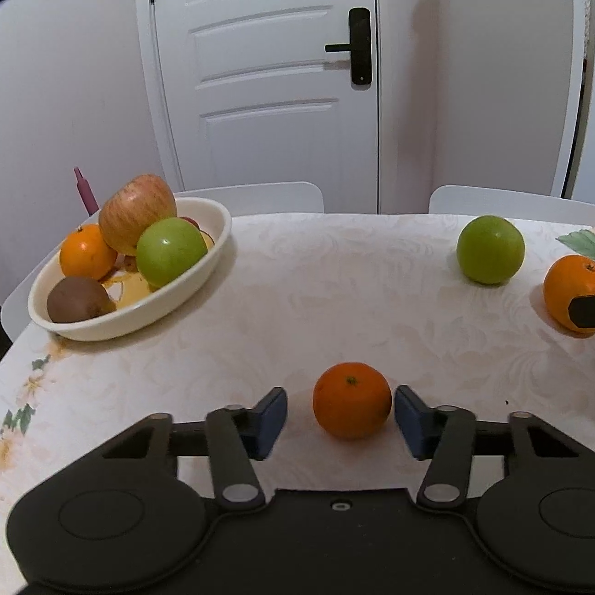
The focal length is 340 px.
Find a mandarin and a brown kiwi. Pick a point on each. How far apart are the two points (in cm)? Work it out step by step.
Mandarin: at (352, 399), depth ≈ 14.3 cm
Brown kiwi: at (78, 300), depth ≈ 18.7 cm
Difference in the image plane ≈ 19.4 cm
Depth difference = 18.7 - 14.3 = 4.4 cm
Straight-line distance = √(difference in the image plane² + depth difference²) = √(19.4² + 4.4²) = 19.9 cm
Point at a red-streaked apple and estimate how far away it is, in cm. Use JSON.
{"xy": [138, 213], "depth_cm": 21.8}
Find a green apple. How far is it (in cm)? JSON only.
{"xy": [172, 256], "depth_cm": 21.2}
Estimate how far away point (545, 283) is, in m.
0.211
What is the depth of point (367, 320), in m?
0.219
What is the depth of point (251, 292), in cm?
24.5
